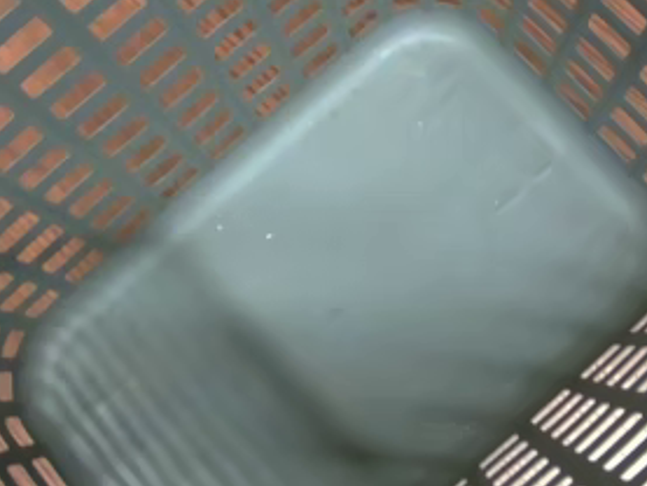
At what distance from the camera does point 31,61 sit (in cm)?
28.0

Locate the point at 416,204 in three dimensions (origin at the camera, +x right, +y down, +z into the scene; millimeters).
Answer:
(56, -22, 449)

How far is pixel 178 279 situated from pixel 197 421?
0.09 metres

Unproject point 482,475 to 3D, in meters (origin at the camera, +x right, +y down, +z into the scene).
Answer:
(0.083, 0.122, 0.388)

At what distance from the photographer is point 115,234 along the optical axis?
0.43m

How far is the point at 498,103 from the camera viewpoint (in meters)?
0.45

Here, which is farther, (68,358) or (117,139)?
(68,358)

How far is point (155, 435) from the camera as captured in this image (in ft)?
1.45

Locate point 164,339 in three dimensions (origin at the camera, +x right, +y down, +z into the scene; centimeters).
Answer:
(-9.3, 5.8, 45.2)

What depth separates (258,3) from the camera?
0.35 m

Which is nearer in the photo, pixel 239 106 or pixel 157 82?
pixel 157 82

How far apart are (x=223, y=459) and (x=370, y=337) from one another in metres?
0.11

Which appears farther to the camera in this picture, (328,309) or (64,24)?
(328,309)

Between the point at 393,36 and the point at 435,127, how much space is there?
0.196 ft

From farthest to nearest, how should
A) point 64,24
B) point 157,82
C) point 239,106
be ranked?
point 239,106 → point 157,82 → point 64,24

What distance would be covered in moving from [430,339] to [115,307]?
18.8cm

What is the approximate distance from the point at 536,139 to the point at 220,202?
0.19 m

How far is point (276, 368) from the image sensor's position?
0.44m

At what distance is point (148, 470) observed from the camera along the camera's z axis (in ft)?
1.44

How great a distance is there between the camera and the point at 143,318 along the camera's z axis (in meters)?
0.46

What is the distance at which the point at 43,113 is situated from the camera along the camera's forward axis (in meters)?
0.30

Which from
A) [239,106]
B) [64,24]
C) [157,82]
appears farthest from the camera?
[239,106]

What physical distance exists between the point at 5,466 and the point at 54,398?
6.2 cm
